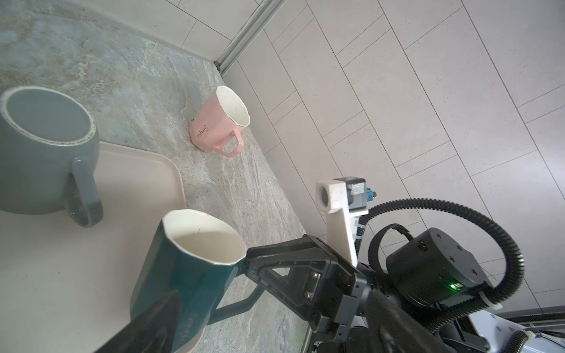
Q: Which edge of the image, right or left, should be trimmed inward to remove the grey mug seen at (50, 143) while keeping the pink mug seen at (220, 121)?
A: left
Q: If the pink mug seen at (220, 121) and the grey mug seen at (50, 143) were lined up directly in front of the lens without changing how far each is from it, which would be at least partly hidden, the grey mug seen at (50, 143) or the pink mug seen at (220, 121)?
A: the pink mug
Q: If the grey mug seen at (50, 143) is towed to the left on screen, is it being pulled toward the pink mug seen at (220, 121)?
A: no
